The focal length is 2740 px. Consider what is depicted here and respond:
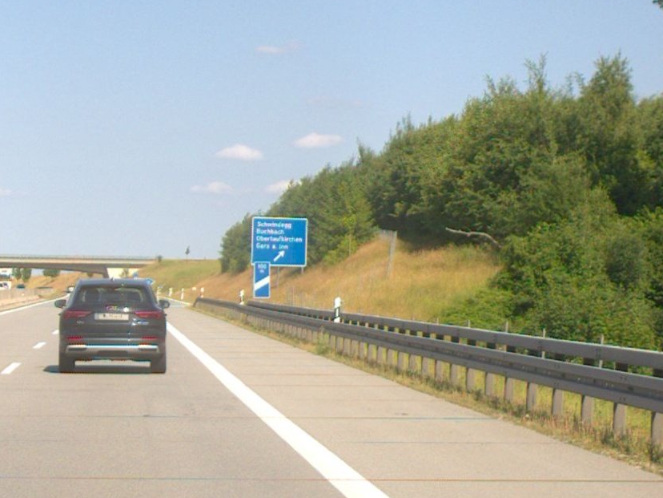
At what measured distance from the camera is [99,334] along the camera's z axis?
1711 inches

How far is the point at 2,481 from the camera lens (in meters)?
20.7

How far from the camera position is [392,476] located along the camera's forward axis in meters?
21.6

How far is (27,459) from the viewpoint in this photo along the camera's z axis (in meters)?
23.1

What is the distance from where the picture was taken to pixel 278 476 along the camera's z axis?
21436 millimetres

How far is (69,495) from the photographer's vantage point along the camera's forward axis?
19.1m

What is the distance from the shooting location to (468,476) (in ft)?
71.1

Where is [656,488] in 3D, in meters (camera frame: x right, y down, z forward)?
(2.44, 1.79, 20.79)

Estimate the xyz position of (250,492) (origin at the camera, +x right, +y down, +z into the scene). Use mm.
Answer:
(-589, 1756, 19900)

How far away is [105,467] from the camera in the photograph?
22.1m

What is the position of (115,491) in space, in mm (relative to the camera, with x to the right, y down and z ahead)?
(-1569, 1753, 19909)

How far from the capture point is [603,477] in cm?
2177

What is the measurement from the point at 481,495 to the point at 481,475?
1989mm
